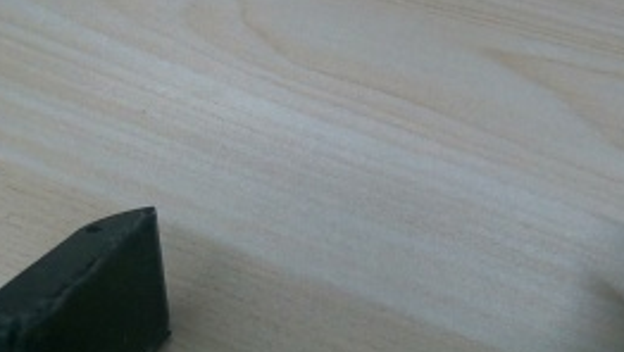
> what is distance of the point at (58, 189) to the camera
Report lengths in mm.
116 mm.
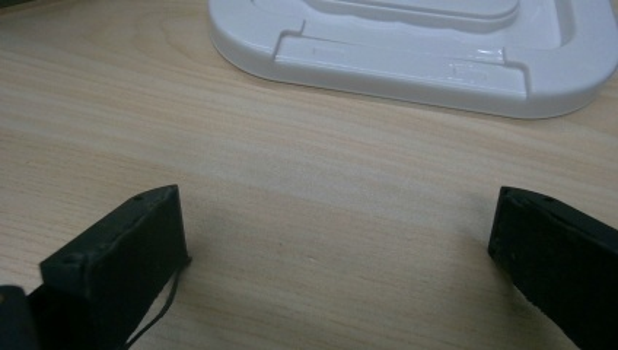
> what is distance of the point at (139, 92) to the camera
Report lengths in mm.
126 mm.
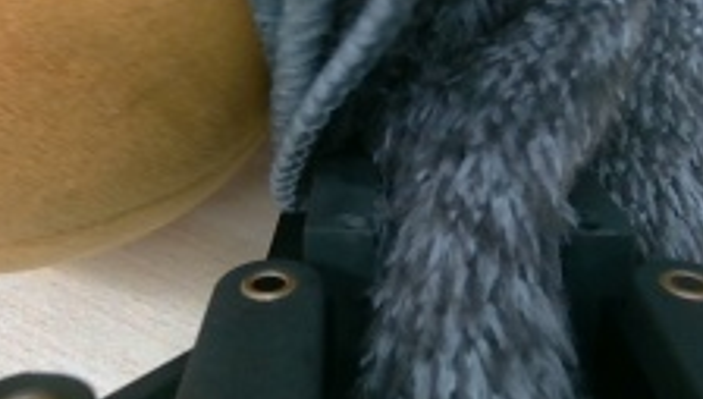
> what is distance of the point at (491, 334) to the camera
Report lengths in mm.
70 mm.
